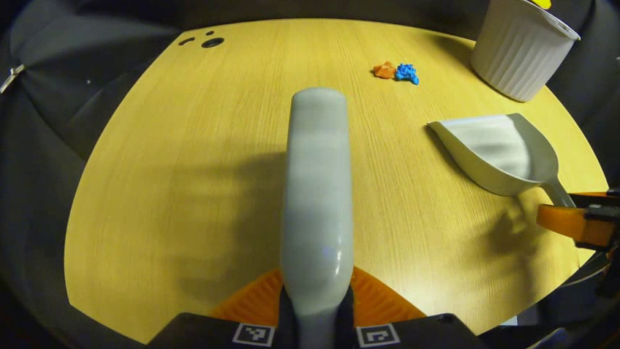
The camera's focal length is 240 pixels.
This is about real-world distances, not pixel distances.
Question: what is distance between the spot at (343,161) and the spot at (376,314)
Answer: 89 millimeters.

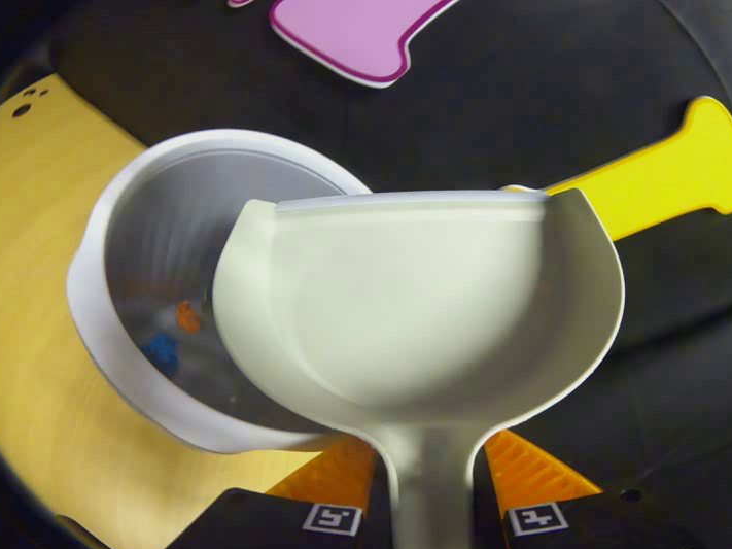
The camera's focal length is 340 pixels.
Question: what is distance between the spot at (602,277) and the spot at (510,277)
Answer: 46 millimeters.

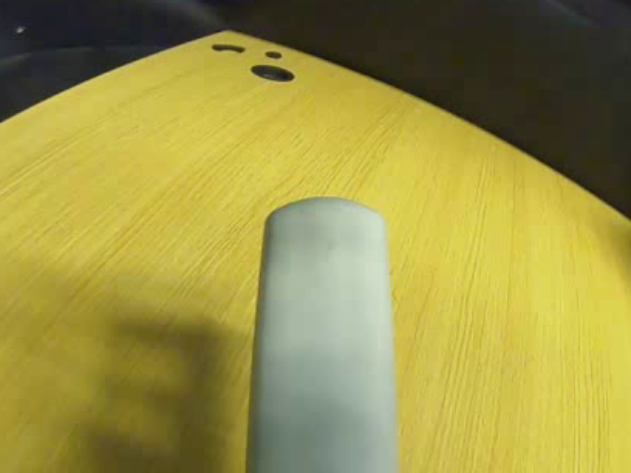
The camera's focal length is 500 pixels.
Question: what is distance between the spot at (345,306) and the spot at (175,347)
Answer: 130 millimeters.

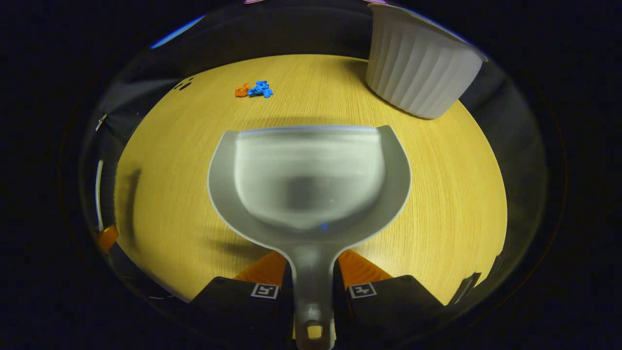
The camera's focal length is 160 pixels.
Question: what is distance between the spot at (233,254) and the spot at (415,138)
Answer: 300 millimeters.

